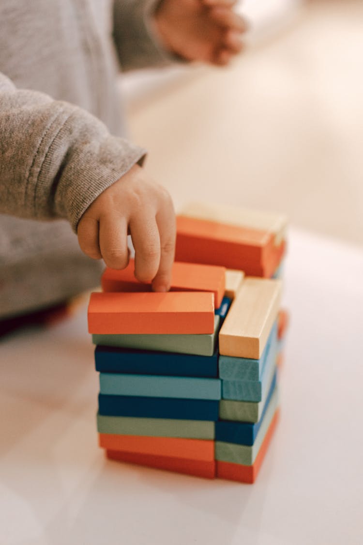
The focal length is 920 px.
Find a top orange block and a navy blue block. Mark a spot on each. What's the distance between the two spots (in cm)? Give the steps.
Top orange block: at (151, 313), depth: about 45.2 cm
Navy blue block: at (154, 362), depth: about 46.7 cm
Offset in the image plane: about 2.6 cm
Depth offset = 46.7 - 45.2 = 1.5 cm
Distance = sqrt(offset in the image plane^2 + depth offset^2) = sqrt(2.6^2 + 1.5^2) = 3.0 cm
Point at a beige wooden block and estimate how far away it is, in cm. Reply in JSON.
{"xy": [239, 217], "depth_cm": 55.6}
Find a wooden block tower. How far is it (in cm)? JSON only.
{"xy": [195, 350], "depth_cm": 46.2}
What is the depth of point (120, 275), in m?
0.48
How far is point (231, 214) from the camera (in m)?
0.56
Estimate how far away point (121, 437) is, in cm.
49.1
